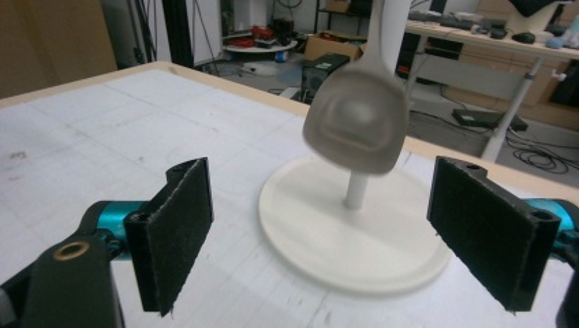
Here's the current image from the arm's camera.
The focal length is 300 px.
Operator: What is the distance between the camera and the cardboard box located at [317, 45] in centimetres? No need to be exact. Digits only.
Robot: 270
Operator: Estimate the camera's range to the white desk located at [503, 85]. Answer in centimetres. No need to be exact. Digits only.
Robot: 169
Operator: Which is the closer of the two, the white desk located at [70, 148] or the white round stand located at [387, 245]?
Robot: white round stand
